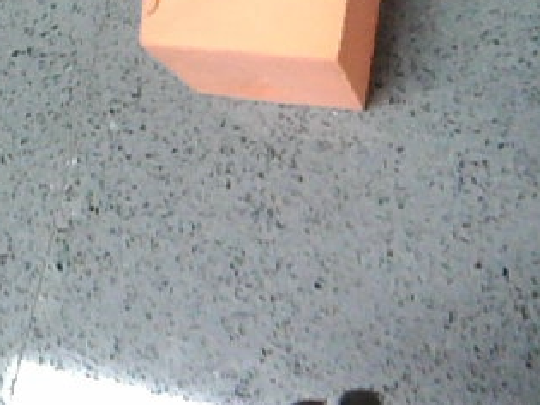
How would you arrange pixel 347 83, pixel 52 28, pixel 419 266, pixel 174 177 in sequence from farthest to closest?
pixel 52 28 → pixel 174 177 → pixel 419 266 → pixel 347 83

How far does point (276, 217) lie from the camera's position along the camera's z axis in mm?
300

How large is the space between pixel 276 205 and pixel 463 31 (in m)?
0.09

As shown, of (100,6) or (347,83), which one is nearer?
(347,83)

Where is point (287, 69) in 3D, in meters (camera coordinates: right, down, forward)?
(0.005, -0.040, 0.257)

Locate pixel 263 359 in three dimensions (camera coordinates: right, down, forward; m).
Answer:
(-0.002, 0.055, 0.293)

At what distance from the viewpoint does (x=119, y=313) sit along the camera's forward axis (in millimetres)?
308

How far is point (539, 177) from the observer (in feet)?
0.92

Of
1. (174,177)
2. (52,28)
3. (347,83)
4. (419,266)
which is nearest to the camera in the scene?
(347,83)

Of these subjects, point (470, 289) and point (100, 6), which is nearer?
point (470, 289)

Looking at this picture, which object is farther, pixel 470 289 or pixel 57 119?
pixel 57 119

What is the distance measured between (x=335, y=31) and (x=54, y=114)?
0.13 m

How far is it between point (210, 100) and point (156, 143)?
25mm

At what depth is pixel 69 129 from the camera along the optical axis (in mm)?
324

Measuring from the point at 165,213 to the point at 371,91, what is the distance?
0.283ft

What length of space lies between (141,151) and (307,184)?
0.06 meters

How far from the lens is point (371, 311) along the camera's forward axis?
0.29 metres

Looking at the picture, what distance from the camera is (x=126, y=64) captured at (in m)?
0.32

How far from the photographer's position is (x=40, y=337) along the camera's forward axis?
31.4 cm

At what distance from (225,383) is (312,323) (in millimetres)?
37

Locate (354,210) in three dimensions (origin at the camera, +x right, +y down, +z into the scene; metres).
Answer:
(0.029, 0.003, 0.293)

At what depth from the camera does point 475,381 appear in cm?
27.5

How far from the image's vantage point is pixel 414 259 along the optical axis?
0.29 metres
